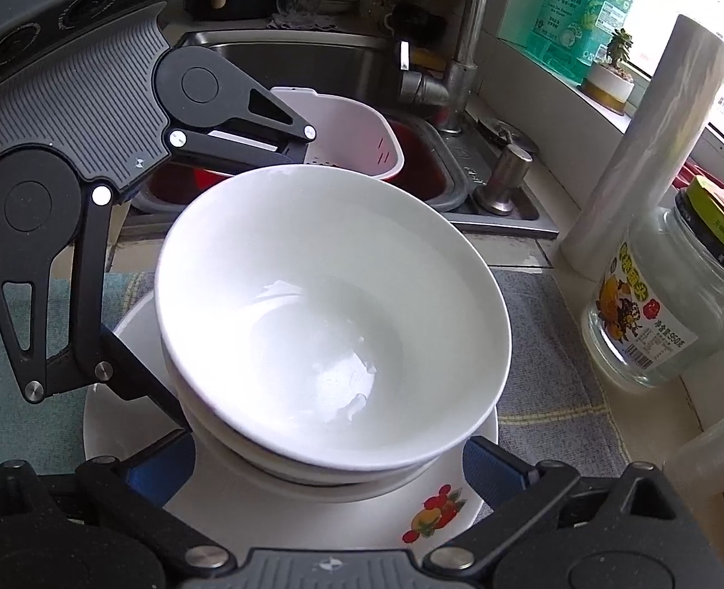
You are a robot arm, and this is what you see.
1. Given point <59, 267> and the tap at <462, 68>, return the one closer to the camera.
Point <59, 267>
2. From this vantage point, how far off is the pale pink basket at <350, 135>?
0.467 m
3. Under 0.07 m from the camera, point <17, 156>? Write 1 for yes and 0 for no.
0
